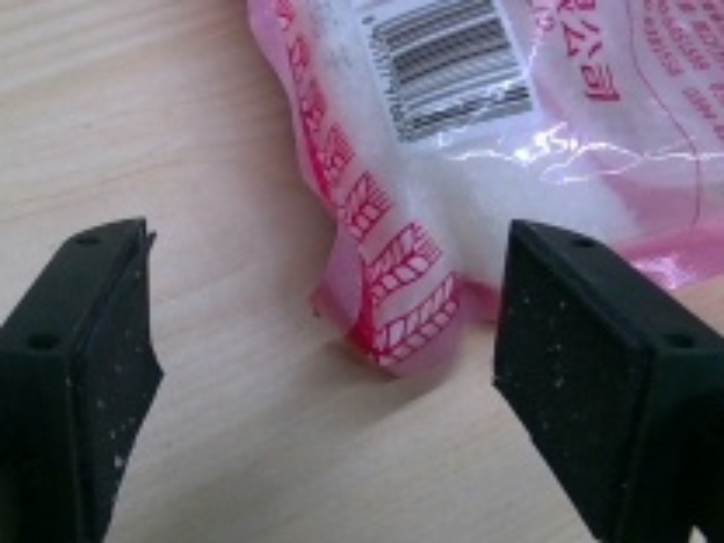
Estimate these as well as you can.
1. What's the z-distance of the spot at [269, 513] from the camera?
12.9 centimeters
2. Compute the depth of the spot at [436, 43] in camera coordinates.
13.3 centimeters
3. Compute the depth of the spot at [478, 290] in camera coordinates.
13.5 centimeters
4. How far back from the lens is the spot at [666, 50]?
14.3 centimeters
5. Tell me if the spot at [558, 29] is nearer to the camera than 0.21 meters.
yes
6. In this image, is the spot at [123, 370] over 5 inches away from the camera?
no
